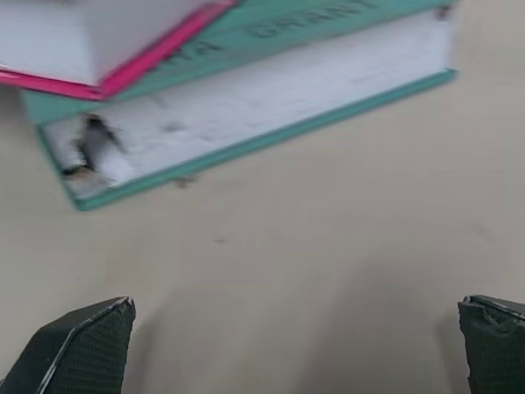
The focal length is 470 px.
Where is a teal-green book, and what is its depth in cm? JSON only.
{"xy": [304, 57], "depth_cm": 16.1}
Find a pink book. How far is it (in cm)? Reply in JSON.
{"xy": [64, 39], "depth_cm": 13.0}
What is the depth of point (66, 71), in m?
0.137
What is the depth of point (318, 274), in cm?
12.0
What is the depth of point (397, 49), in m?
0.173
